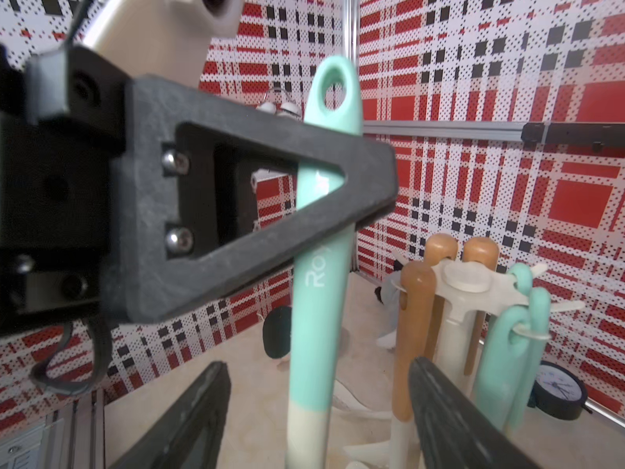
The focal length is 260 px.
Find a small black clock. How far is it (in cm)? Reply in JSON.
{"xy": [559, 391], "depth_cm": 48.2}
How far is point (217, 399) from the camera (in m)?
0.086
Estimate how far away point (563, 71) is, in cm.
41.7
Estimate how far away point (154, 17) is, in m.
0.100
